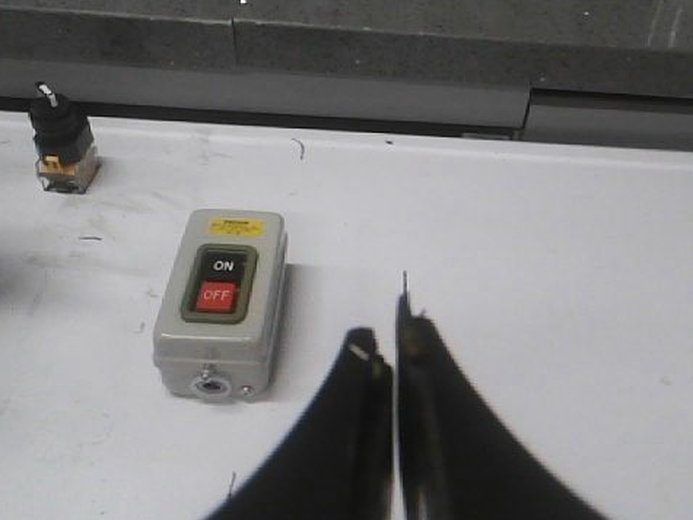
### What's the depth to the small pushbutton at pixel <60, 139>? Measure in inches.
18.7 in

### how long the small pushbutton at pixel <60, 139> in real life
Measure in inches.
2.7 in

